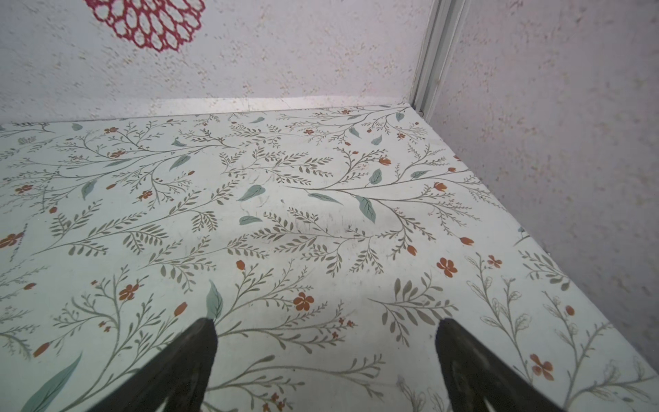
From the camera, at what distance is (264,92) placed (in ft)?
1.439

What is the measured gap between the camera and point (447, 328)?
8.8cm

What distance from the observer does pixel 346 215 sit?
24.3 centimetres

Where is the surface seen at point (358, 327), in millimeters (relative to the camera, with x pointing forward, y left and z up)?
(167, -23, -86)

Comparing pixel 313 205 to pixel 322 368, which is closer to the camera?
pixel 322 368

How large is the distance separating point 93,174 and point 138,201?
3.53 inches

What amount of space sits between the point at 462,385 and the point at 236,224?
0.208 metres

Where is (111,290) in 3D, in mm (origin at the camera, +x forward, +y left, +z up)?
(182, 171, -67)

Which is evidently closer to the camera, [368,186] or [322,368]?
[322,368]

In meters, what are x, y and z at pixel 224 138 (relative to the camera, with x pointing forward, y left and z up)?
(0.341, 0.153, 0.086)

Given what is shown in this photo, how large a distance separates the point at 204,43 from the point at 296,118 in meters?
0.186

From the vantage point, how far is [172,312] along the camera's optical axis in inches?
6.76

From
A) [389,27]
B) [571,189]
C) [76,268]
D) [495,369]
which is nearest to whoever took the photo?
[495,369]

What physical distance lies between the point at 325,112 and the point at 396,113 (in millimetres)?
127

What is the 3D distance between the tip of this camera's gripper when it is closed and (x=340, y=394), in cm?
7.7

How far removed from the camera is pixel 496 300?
0.183 meters

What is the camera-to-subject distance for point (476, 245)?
0.219 metres

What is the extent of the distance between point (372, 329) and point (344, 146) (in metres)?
0.233

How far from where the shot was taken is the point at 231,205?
0.248 meters

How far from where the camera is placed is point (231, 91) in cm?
42.8

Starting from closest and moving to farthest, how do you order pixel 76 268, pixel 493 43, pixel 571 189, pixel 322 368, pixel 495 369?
pixel 495 369, pixel 322 368, pixel 76 268, pixel 571 189, pixel 493 43

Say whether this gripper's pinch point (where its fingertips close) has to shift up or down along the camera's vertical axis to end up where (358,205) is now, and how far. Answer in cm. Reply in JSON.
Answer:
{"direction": "up", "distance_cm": 4.6}

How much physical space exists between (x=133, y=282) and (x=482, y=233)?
316 millimetres

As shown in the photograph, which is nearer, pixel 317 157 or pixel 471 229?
pixel 471 229

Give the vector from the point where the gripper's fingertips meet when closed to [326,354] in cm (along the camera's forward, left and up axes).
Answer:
(6.1, -0.1, -4.7)

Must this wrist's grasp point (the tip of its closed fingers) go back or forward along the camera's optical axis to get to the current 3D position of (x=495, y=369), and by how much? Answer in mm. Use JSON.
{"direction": "back", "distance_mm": 27}

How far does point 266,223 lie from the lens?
233mm
